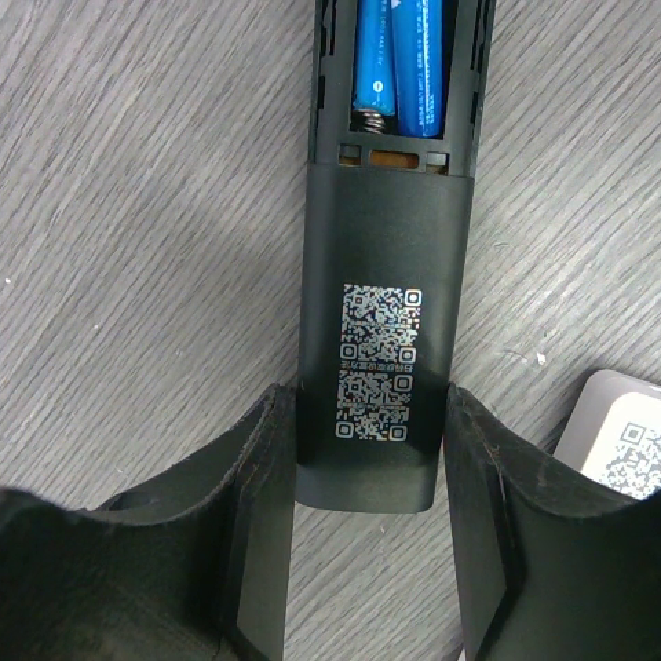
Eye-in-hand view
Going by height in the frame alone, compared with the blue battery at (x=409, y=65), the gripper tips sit lower.
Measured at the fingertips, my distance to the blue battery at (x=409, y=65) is 83 mm.
